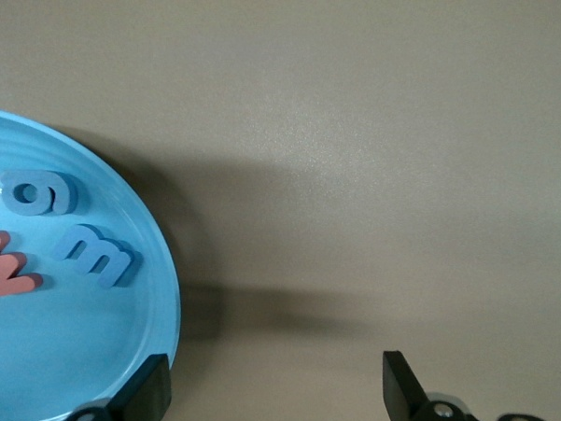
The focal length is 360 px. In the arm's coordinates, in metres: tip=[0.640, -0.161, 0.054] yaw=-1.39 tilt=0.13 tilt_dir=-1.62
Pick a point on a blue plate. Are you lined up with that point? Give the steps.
Blue plate: at (77, 333)
Going straight down, the gripper lands at: (270, 310)
Offset right in the image ≈ -0.110 m
Offset up in the image ≈ -0.005 m
Image right, in the arm's axes = (cos(yaw), sin(yaw)) = (cos(-1.39), sin(-1.39)) = (0.180, -0.984)
Image up, in the arm's axes = (-sin(yaw), cos(yaw)) = (0.984, 0.180)
Move = offset right × image right + offset up × image up = -0.110 × (0.180, -0.984) + (-0.005) × (0.984, 0.180) = (-0.025, 0.107) m
New position = tip + move = (0.640, -0.161) + (-0.025, 0.107) = (0.615, -0.054) m
Distance to move = √((-0.025)² + 0.107²) = 0.110 m
Lined up (within 0.02 m)? 0.110 ≥ 0.02, so no
